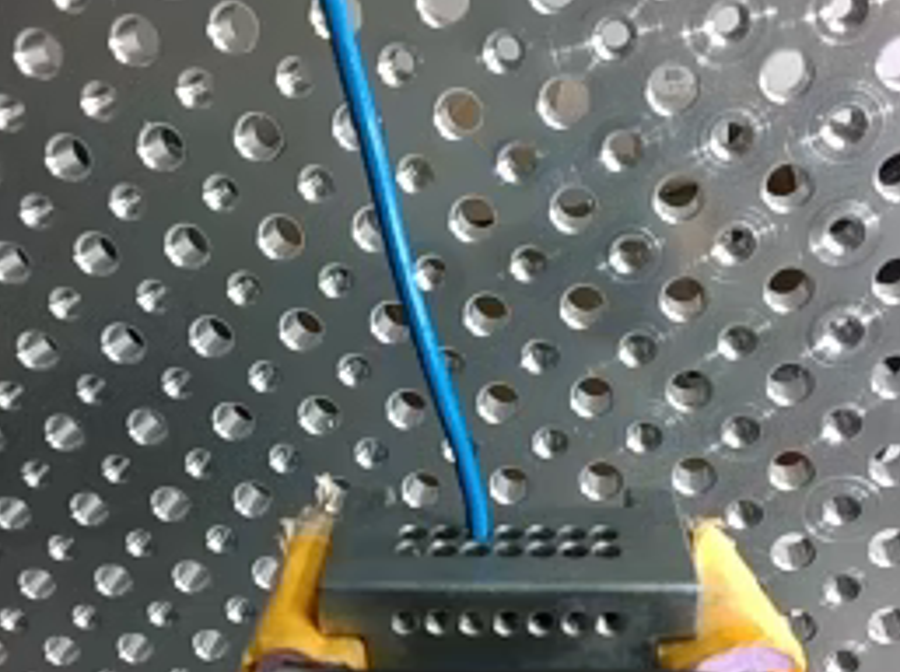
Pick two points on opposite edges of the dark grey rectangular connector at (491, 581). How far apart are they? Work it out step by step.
Real size ≈ 4.0 cm
Opposite edges: (323, 581), (695, 581)
Size in the image = 695 − 323 = 372 px
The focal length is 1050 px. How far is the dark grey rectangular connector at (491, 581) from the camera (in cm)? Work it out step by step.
Distance from the camera = focal length × real size / size in the image = 1050 × 4.0 / 372 = 11.3 cm
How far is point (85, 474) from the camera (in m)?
0.246
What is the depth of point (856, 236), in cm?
20.3
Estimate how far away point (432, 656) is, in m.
0.116
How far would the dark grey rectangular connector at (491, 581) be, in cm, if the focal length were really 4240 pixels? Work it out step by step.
Distance from the camera = focal length × real size / size in the image = 4240 × 4.0 / 372 = 45.6 cm
